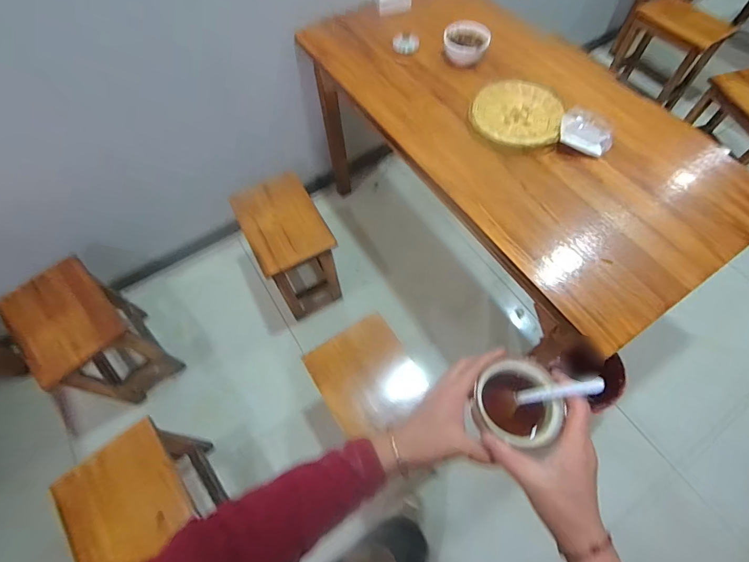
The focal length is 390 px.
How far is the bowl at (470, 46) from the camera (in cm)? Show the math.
Edge pixels: (442, 41), (491, 41)
Physical size ≈ 13.3 cm
Size in pixels = 491 − 442 = 49 px
Depth = focal length × physical size / size in pixels = 390 × 13.3 / 49 = 105.9 cm
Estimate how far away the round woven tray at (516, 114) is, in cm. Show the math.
Edge pixels: (468, 114), (564, 114)
Physical size ≈ 23.8 cm
Size in pixels = 564 − 468 = 96 px
Depth = focal length × physical size / size in pixels = 390 × 23.8 / 96 = 96.7 cm
